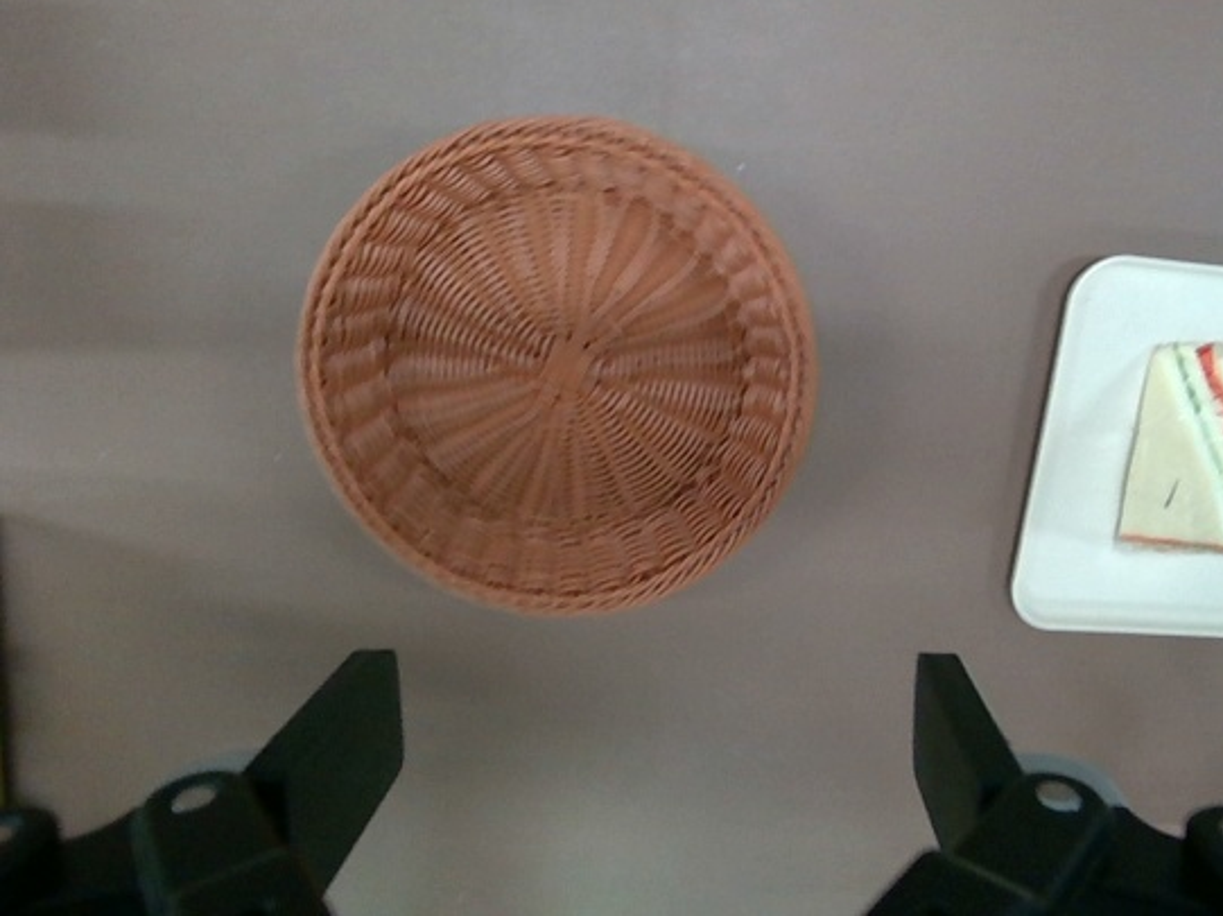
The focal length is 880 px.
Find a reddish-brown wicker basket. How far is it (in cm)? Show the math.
Position in the image: (559, 363)
Endpoints: (297, 365), (814, 365)
Apparent span = 814 − 297 = 517 px
True span ≈ 29.2 cm
Depth = focal length × true span / apparent span = 880 × 29.2 / 517 = 49.7 cm
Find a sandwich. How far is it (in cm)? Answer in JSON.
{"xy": [1203, 453], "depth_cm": 54.0}
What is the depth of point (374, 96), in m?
0.510
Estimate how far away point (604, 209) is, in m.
0.522
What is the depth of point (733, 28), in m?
0.519
